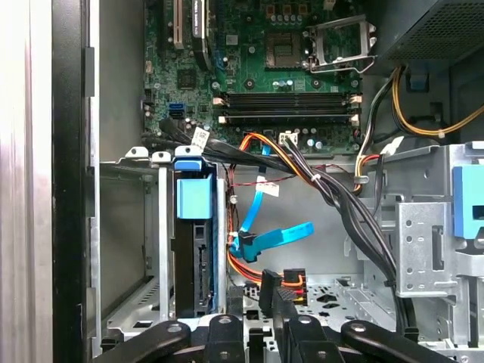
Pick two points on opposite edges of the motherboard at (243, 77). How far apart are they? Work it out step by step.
Actual span ≈ 24.3 cm
Edges: (145, 77), (360, 77)
Span in the image = 360 − 145 = 215 px
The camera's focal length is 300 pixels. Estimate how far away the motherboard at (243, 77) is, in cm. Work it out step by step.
Depth = focal length × actual span / span in the image = 300 × 24.3 / 215 = 33.9 cm
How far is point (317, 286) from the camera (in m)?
0.337
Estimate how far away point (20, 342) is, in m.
0.360
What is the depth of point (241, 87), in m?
0.340
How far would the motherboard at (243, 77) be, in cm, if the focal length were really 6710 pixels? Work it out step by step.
Depth = focal length × actual span / span in the image = 6710 × 24.3 / 215 = 758.4 cm
